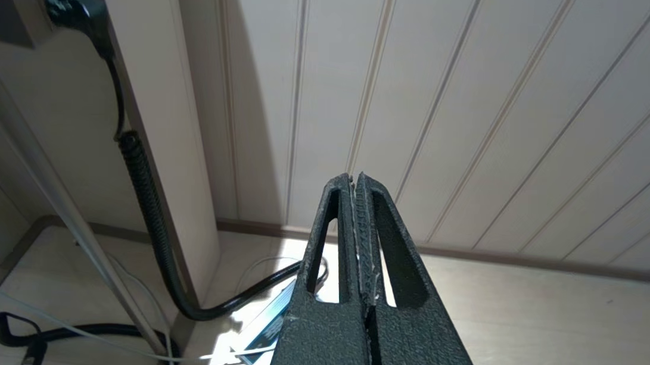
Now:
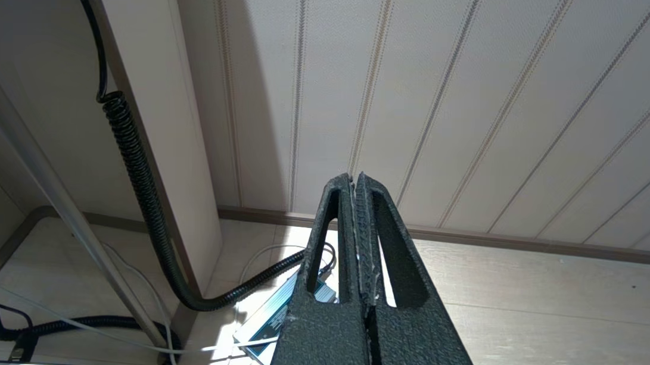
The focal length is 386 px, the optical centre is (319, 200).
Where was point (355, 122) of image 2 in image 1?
[348, 146]
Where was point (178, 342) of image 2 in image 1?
[177, 350]
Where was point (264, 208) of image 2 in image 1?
[260, 220]
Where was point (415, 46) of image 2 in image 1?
[404, 82]
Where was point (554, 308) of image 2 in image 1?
[534, 321]
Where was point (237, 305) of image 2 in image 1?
[233, 315]
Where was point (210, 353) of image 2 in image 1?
[207, 361]
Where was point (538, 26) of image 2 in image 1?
[516, 68]
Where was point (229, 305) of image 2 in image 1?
[225, 314]
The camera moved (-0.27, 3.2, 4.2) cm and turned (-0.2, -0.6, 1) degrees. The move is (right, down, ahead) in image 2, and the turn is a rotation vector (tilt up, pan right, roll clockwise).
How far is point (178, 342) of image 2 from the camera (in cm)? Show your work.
Match in image 1: (177, 350)
Lens distortion: small
With the camera's turn undone = (177, 350) rotated by (0.2, 0.6, -1) degrees = (184, 350)
Shift in y = 350 - 342 = 8 px, too small to triangulate
Estimated depth ~ 73.7 cm
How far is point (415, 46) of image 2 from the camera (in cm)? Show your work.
Match in image 1: (404, 82)
Lens distortion: small
With the camera's turn undone = (404, 82) rotated by (0.2, 0.6, -1) degrees = (406, 79)
Shift in y = 79 - 46 = 33 px
Pixels from centre = 79 - 200 = -121 px
Depth = (focal length * move down - pixels from centre * move ahead) / shift = (386 * 3.2 - (-121) * 4.2) / 33 = (1235.2 - (-508.2)) / 33 = 1743.4 / 33 = 52.8 cm
